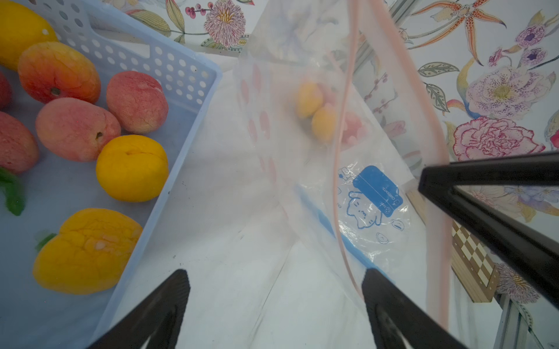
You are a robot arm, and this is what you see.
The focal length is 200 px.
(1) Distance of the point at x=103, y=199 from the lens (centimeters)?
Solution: 20.8 centimeters
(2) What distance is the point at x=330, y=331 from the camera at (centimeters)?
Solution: 25.6 centimeters
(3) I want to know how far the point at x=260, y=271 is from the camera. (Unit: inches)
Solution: 9.8 inches
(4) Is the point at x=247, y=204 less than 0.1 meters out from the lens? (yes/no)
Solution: no
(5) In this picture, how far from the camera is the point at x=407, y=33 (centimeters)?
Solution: 56.9 centimeters
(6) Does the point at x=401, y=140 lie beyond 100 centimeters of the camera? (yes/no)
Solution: no
